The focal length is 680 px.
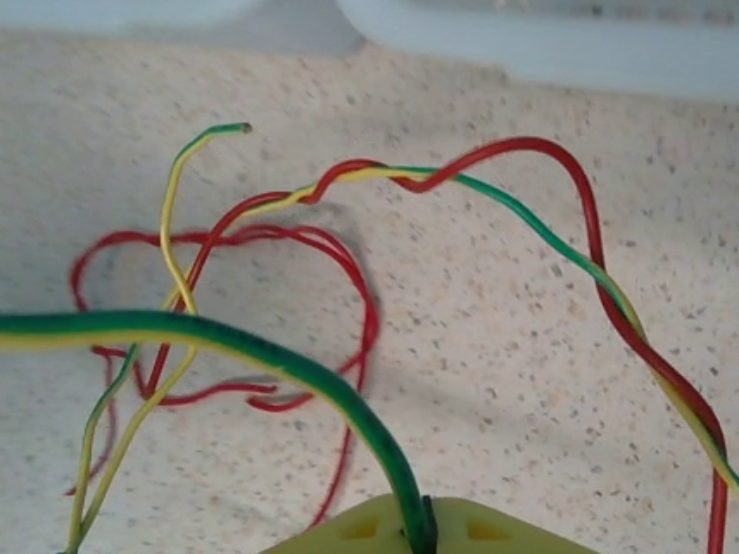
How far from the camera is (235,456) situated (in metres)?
0.295

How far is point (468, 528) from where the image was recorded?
0.079 metres

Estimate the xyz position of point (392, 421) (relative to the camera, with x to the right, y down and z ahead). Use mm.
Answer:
(10, 57, 266)

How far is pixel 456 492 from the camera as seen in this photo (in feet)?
0.821

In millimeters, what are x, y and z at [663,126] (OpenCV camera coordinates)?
(108, -55, 241)

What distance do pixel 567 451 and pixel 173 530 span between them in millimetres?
176

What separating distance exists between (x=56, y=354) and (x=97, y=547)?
0.321 ft

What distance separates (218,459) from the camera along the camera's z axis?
11.74 inches

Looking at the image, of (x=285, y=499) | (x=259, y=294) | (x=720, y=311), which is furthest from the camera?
(x=259, y=294)

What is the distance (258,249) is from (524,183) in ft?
0.403

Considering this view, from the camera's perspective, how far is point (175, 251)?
0.330 meters

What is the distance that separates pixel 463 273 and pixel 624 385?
0.074 m

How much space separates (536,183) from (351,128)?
0.290 feet

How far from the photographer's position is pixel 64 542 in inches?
12.84

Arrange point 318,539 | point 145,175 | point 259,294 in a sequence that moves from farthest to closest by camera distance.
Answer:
point 145,175 > point 259,294 > point 318,539

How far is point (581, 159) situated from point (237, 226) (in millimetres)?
156

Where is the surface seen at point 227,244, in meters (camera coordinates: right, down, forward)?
(-0.065, -0.015, 0.316)

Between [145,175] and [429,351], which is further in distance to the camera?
[145,175]

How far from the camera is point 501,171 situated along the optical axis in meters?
0.266

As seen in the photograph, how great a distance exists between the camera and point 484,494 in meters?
0.246

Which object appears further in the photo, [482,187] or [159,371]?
[159,371]

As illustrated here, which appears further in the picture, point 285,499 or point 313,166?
point 313,166

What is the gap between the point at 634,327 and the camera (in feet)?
0.756
